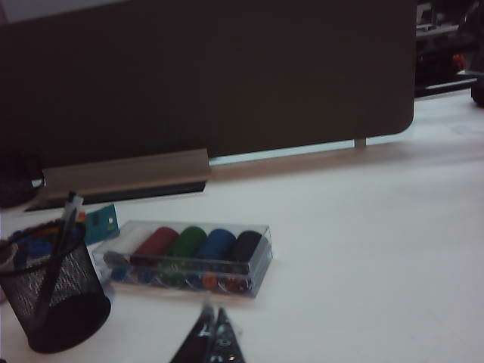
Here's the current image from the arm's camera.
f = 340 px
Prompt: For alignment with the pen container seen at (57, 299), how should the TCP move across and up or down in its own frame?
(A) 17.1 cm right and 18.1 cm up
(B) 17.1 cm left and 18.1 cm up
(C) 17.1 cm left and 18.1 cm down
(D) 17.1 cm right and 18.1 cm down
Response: (C)

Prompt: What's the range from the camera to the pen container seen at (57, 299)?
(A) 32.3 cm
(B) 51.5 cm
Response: (A)

